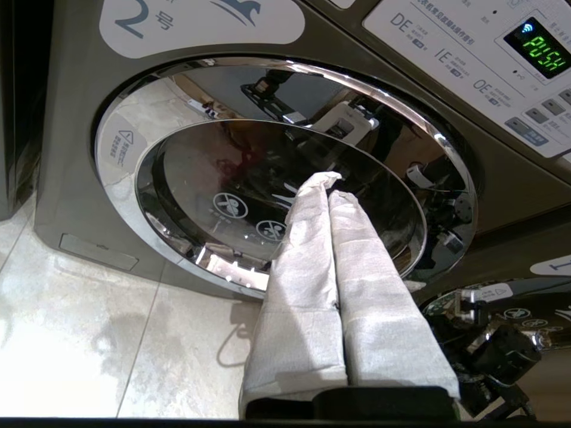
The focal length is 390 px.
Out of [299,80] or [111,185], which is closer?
[299,80]

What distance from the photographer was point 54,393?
32.65 inches

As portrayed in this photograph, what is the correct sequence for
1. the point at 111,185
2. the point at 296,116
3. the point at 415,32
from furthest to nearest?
the point at 111,185, the point at 296,116, the point at 415,32

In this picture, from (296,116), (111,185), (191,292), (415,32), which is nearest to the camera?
(415,32)

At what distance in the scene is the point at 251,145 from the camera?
0.48m

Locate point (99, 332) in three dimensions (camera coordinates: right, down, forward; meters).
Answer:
(-0.443, 0.282, 0.918)

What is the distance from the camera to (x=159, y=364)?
95.9 cm

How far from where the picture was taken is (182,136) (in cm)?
48.1

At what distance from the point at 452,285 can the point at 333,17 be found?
2.111 ft

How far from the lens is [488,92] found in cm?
34.8

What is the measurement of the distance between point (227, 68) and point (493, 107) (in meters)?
0.26

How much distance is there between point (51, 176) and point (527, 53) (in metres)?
0.62

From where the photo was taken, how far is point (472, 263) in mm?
718

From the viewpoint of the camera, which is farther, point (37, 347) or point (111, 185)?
point (37, 347)

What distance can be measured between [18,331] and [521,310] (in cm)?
110.2

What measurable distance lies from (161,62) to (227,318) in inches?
33.59

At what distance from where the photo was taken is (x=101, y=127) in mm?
464

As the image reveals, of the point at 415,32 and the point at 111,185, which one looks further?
the point at 111,185

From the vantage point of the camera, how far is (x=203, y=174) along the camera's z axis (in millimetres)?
556

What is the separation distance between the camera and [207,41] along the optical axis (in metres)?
0.34

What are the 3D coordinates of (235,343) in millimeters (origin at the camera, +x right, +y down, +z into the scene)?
(-141, 364, 1084)

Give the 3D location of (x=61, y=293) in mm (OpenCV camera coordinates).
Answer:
(-527, 187, 908)

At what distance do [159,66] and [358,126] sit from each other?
208 mm
